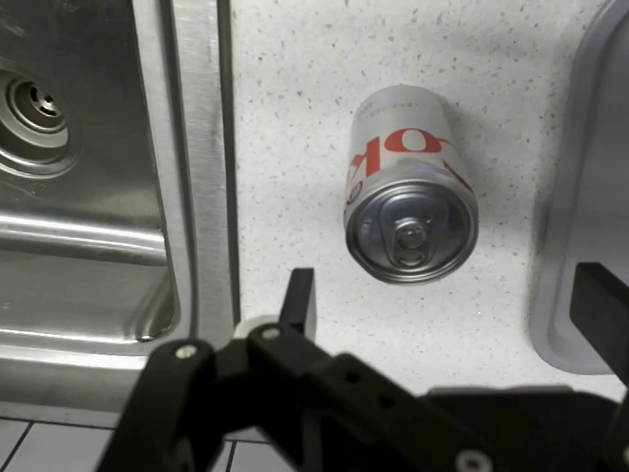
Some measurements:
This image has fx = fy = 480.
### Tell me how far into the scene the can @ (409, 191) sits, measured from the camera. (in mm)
182 mm.

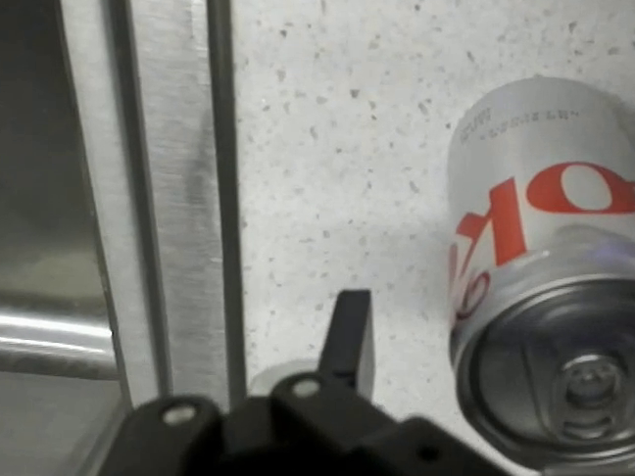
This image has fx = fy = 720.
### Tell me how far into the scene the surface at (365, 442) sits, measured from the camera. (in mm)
94 mm.

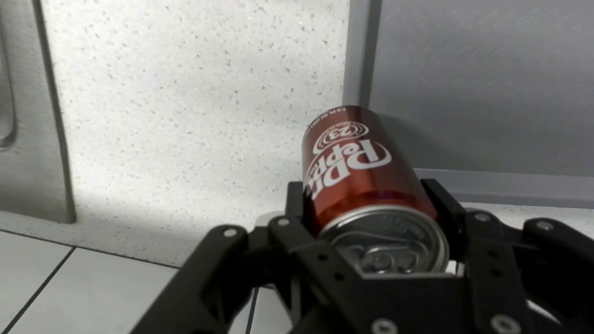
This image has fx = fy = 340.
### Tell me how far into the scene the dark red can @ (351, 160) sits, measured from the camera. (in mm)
149 mm.

